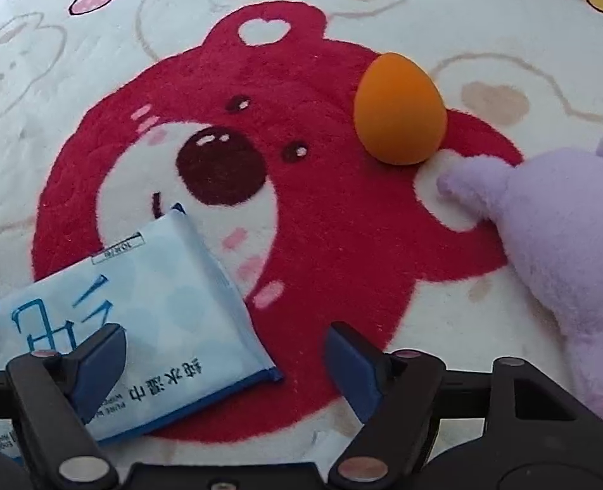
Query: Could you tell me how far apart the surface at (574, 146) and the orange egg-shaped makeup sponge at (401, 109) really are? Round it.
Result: 9 centimetres
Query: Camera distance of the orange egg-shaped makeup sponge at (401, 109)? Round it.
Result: 18 centimetres
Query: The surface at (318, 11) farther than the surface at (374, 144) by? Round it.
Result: 9 centimetres
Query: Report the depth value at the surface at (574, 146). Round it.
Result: 18 centimetres
